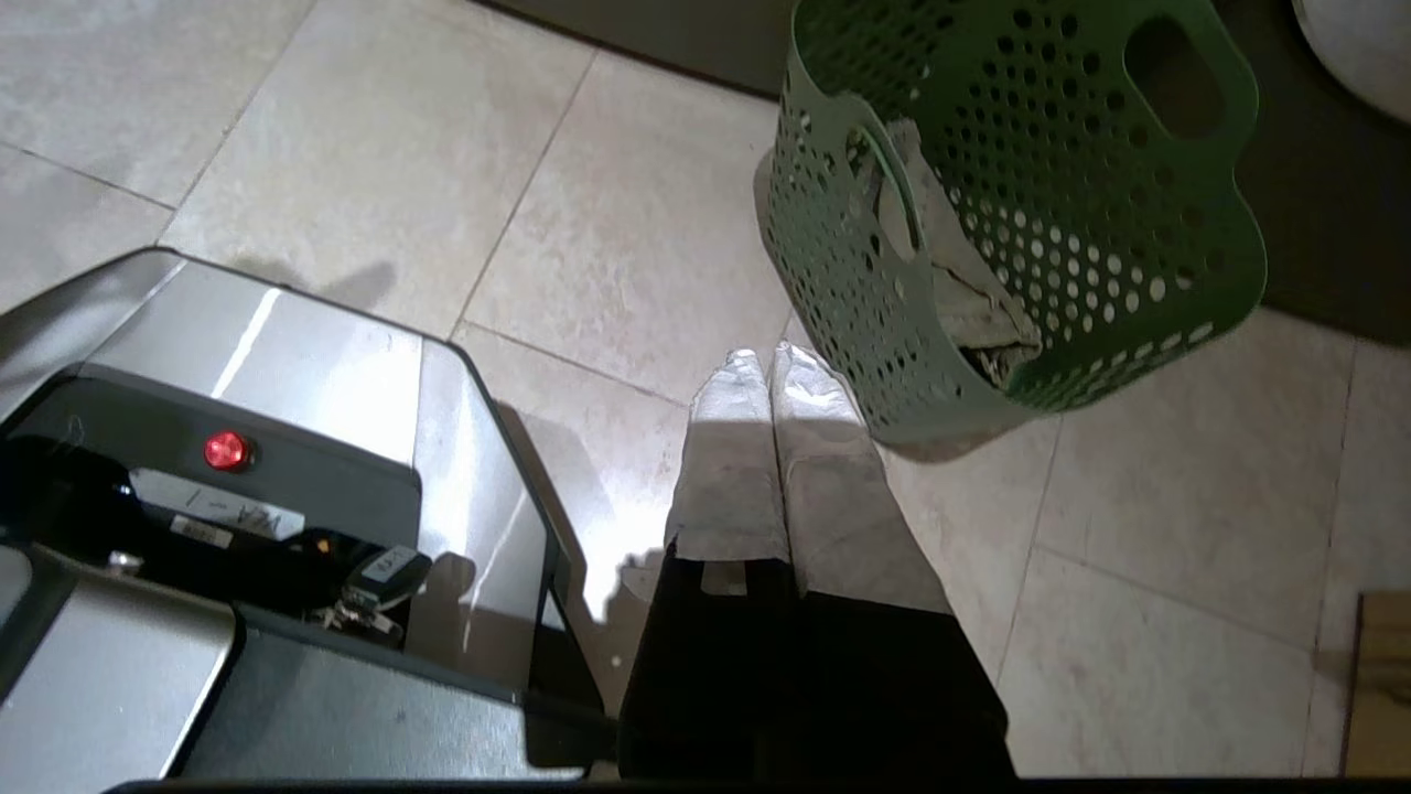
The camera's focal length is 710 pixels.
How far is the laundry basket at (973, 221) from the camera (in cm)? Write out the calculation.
Actual span: about 42.3 cm
Opposite edges: (762, 221), (1253, 221)
Span in the image = 1253 - 762 = 491 px
Depth = focal length * actual span / span in the image = 710 * 42.3 / 491 = 61.2 cm
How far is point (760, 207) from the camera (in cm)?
83.9
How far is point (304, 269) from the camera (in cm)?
77.0
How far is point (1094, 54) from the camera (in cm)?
59.4
